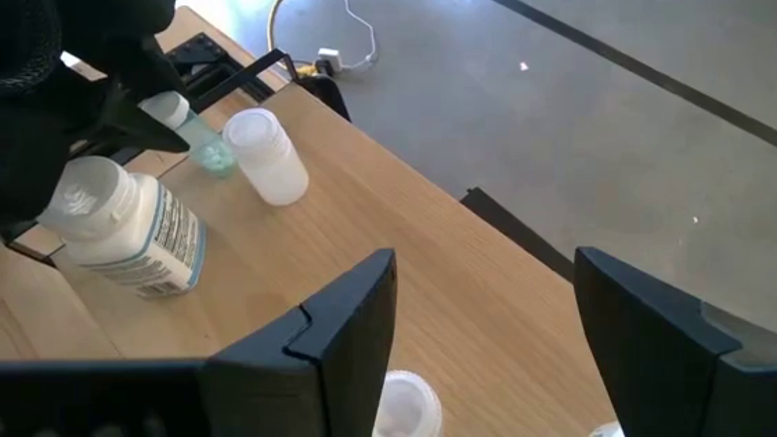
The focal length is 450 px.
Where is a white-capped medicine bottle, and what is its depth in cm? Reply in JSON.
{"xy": [132, 234], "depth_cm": 21.8}
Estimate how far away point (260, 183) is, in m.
0.277
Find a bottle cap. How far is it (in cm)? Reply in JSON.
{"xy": [166, 105], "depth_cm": 26.9}
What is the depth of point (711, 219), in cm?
137.7
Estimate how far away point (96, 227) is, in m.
0.205
